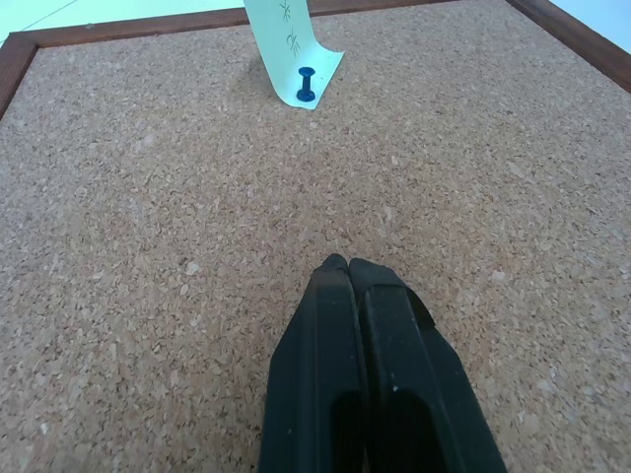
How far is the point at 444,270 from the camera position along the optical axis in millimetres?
106

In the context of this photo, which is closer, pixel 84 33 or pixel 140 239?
pixel 140 239

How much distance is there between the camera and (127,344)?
0.312 feet

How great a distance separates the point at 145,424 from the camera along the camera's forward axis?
8.4 cm

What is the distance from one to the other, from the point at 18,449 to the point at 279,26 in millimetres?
158

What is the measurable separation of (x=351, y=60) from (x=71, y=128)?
0.124 m

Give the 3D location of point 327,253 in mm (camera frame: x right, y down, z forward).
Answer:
(3, 4, 111)

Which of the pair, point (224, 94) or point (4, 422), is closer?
point (4, 422)

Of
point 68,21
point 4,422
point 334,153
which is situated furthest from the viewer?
point 68,21

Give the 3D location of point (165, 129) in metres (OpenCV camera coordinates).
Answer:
(-0.059, -0.043, 0.150)

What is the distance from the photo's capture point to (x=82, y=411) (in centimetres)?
8.5

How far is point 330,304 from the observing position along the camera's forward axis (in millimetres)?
77

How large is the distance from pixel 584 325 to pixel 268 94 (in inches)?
5.45

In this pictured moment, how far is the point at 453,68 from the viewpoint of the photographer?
6.85 inches

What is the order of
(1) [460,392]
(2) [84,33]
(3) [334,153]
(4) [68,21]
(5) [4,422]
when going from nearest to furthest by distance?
1. (1) [460,392]
2. (5) [4,422]
3. (3) [334,153]
4. (2) [84,33]
5. (4) [68,21]

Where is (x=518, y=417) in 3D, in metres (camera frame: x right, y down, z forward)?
(0.043, 0.039, 0.082)

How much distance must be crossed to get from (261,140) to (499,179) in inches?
3.32

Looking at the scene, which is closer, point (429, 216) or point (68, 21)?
point (429, 216)

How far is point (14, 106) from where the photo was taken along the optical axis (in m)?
0.164

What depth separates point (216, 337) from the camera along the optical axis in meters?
0.096

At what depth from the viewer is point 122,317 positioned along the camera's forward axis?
0.100m

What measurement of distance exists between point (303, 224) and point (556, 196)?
0.081 meters

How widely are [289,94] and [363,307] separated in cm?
11.4
